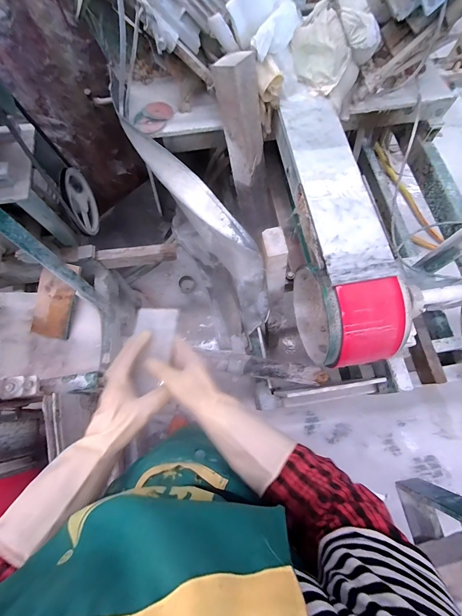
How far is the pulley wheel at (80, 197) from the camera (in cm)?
90.0
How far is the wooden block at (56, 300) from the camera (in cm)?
90.2
